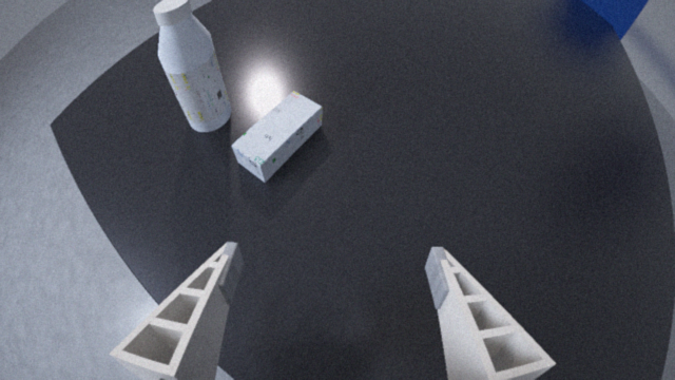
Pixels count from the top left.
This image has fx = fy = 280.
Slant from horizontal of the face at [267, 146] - 0°
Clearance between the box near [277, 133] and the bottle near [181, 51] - 4.8 cm
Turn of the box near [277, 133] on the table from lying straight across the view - 54°
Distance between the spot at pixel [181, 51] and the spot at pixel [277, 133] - 11.0 cm
